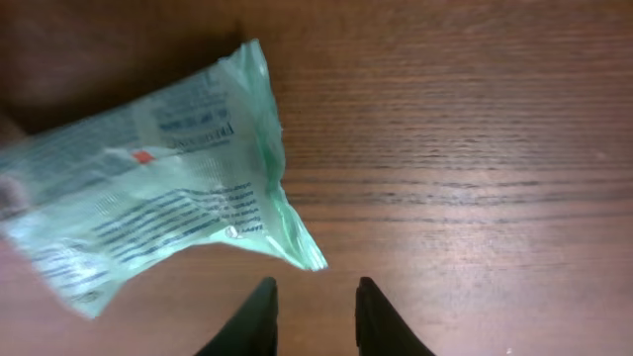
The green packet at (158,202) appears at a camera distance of 10.7 cm.
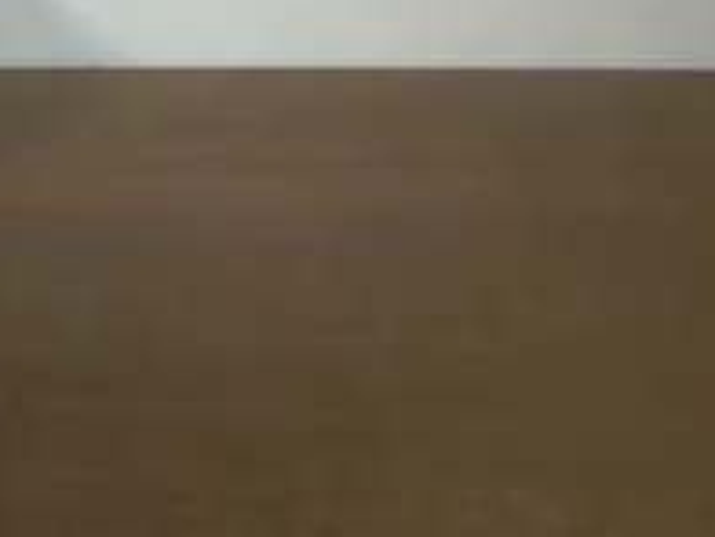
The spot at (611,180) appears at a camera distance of 52.5 cm.
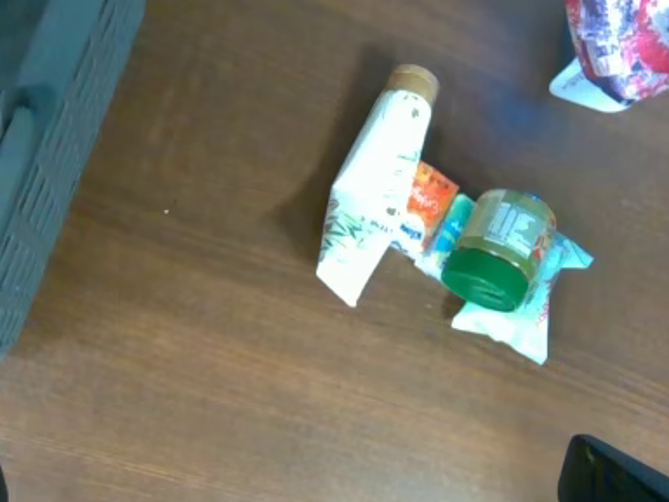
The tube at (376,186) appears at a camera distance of 48.0 cm.
